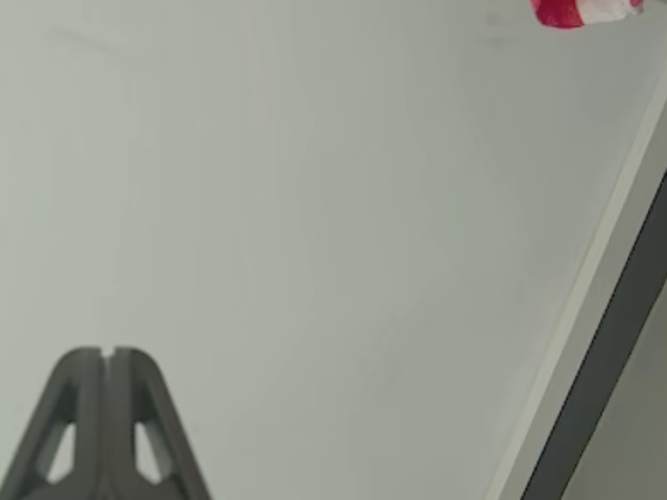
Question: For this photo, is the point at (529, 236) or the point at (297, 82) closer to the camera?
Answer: The point at (297, 82)

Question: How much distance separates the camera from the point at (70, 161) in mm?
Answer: 548 mm

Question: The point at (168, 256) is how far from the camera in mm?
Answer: 600 mm

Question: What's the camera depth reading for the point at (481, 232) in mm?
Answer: 669 mm

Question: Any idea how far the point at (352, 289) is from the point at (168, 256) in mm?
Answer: 146 mm

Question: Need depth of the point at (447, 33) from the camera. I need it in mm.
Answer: 591 mm

